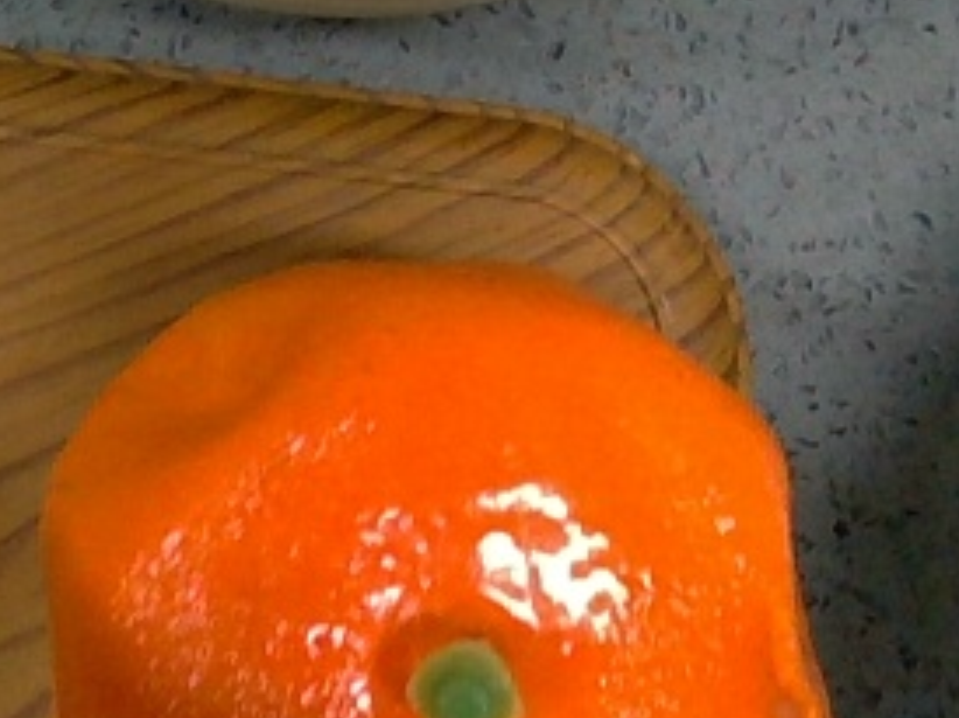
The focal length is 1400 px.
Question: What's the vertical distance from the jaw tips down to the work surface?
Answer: The drop is 69 millimeters.

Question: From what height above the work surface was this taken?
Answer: It's 170 millimeters up.

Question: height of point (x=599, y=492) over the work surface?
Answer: It's 66 millimeters up.

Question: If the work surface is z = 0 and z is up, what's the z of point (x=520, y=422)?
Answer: Its height is 65 millimeters.

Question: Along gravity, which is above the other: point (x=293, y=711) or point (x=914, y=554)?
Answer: Point (x=293, y=711) is higher.

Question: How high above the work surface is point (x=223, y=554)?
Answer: Its height is 64 millimeters.

